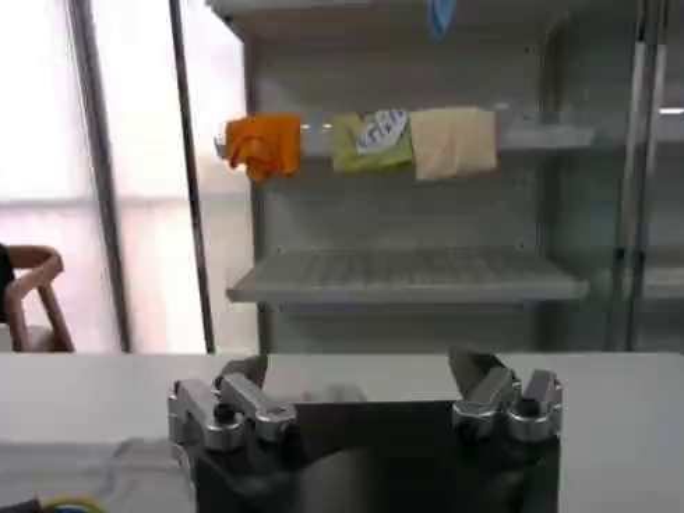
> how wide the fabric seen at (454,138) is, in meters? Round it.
0.18 m
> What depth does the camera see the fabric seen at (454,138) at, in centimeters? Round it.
106 cm
